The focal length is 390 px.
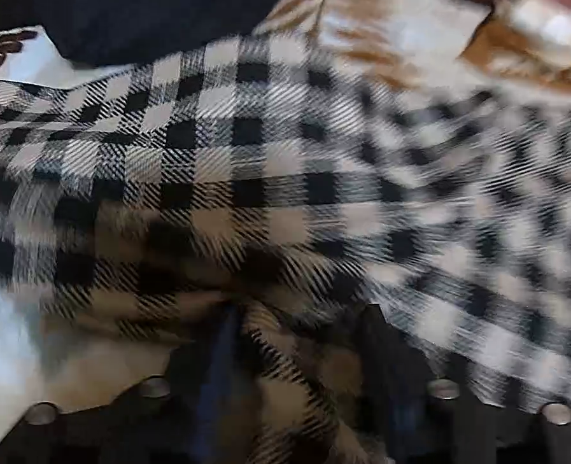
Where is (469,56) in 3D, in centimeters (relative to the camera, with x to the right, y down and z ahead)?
(12.6, -11.9, 22.7)

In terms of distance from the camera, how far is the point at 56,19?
0.181 metres

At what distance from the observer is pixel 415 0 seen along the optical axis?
0.771 feet

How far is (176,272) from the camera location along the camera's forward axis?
0.381 ft

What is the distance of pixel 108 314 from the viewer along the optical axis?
10.9cm

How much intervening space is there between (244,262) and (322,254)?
0.023 m

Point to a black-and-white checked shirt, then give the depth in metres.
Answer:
(429, 181), 0.151 metres

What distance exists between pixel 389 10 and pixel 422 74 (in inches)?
2.60

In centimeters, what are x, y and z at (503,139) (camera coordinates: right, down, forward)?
(10.6, -4.4, 16.6)

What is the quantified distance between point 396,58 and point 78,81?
18.8 cm

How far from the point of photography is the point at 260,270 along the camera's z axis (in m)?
0.115

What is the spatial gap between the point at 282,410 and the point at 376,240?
6.2 cm

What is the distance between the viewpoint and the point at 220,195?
0.124 m

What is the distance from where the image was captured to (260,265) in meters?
0.115

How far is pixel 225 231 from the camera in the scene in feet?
0.389

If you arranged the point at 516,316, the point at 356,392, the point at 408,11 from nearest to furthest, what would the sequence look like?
the point at 356,392, the point at 516,316, the point at 408,11

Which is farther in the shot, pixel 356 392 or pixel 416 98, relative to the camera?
pixel 416 98

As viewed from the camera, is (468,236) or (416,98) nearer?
(468,236)
